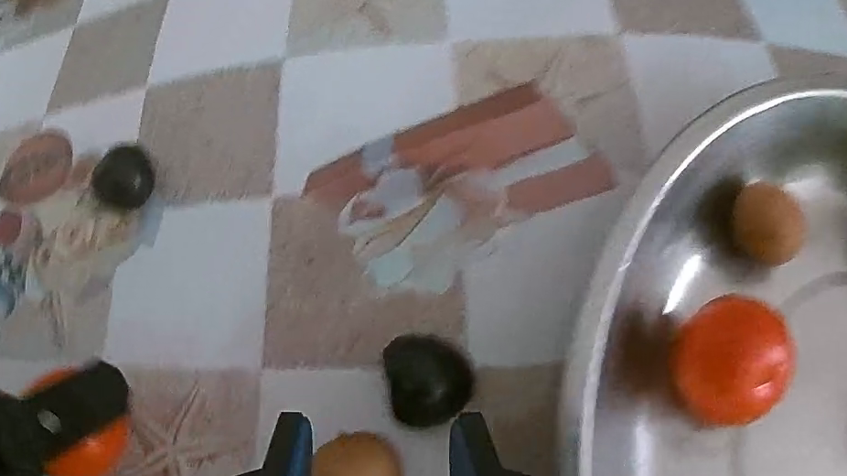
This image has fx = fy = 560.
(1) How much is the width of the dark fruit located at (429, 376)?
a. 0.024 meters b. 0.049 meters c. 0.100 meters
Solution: a
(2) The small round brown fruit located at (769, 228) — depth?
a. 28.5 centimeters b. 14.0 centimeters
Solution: b
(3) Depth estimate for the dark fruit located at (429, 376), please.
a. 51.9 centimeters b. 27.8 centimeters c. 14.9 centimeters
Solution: c
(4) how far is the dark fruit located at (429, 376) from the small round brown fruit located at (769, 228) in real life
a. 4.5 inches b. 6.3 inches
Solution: a
